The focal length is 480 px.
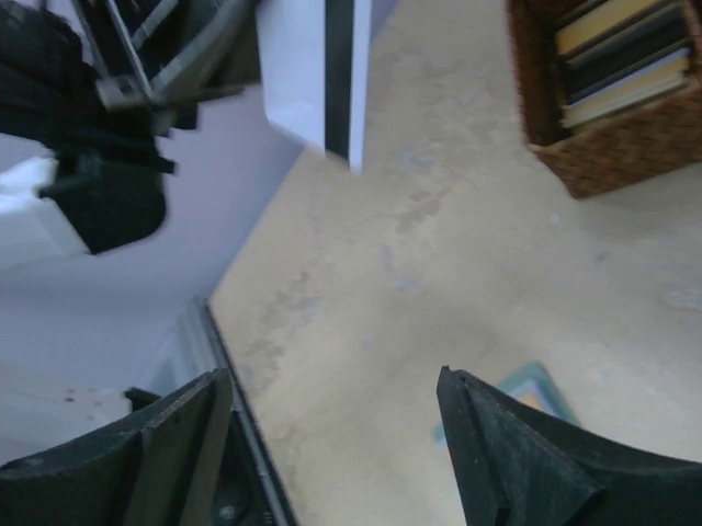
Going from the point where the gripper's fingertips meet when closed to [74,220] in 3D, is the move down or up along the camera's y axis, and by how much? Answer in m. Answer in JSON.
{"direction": "up", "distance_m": 0.065}

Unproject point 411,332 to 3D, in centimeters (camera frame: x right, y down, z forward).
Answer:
(5.7, 6.6, 45.3)

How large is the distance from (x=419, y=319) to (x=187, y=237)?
1.470ft

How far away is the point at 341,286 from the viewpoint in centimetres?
55.0

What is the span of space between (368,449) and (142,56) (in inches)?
14.65

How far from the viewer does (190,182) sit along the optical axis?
2.312 feet

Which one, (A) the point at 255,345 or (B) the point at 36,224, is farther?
(A) the point at 255,345

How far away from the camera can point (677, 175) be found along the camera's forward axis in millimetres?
333

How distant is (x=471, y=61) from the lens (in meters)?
0.52

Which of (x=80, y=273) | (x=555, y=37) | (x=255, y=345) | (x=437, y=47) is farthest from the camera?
(x=80, y=273)

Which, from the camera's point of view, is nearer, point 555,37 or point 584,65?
point 584,65

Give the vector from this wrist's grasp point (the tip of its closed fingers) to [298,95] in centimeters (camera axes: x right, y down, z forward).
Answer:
(-1.3, -9.7, 2.3)

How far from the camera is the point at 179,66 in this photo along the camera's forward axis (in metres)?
0.19

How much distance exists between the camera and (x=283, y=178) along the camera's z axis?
76.1 centimetres

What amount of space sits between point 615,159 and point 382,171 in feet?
0.94

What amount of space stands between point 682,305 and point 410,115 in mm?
361

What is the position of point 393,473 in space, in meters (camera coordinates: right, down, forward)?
(0.036, 0.184, 0.413)

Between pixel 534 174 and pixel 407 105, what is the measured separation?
21.9cm

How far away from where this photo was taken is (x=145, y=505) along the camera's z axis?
8.7 cm

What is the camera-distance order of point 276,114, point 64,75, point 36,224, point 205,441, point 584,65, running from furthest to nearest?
point 584,65
point 36,224
point 64,75
point 276,114
point 205,441

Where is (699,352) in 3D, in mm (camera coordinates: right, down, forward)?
(210, 54, 288)

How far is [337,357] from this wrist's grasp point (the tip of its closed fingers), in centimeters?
37.5

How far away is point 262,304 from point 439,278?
0.30 m

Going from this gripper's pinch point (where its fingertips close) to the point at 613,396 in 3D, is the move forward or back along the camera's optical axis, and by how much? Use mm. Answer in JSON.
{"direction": "forward", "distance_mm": 168}

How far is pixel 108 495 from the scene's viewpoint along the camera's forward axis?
73 mm

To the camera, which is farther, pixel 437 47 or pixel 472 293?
pixel 437 47

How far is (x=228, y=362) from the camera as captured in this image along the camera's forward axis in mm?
673
